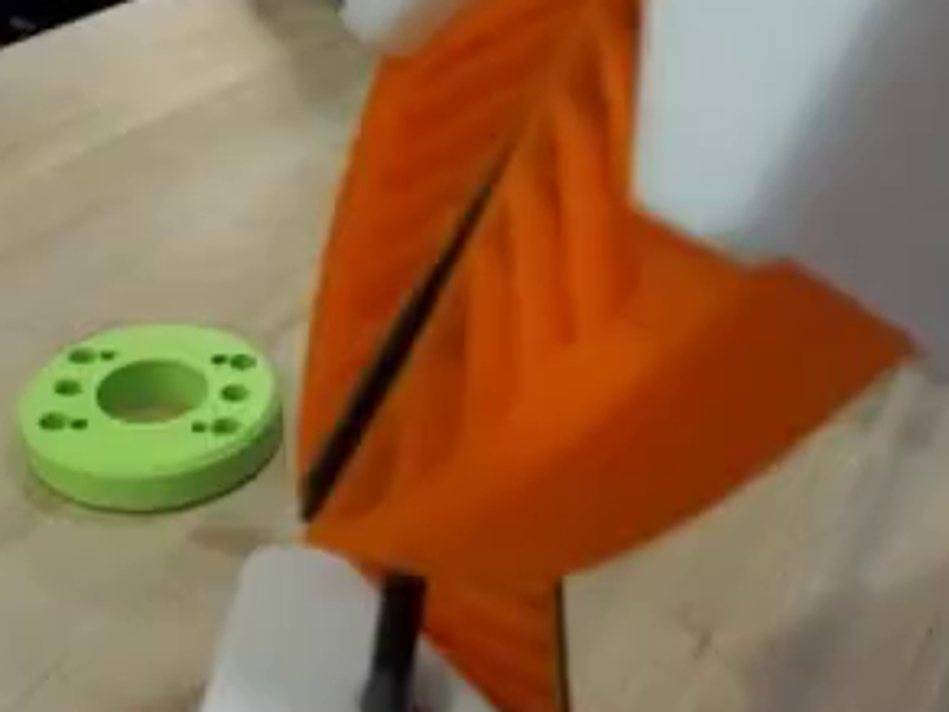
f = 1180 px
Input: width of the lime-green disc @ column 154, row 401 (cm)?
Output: 8.5
